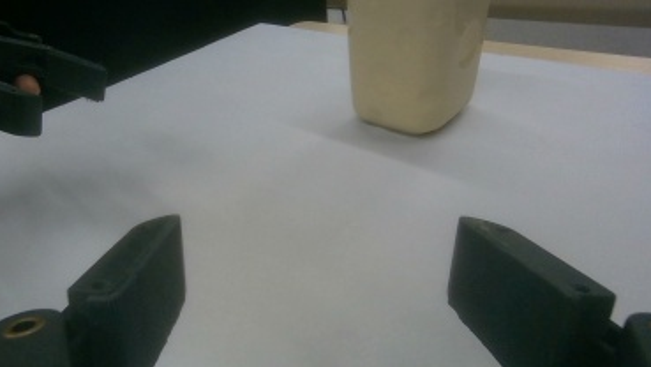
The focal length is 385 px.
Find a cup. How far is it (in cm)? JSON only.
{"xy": [415, 61], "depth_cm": 26.8}
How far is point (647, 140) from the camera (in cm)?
26.7
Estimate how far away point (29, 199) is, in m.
0.325
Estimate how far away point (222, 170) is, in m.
0.318
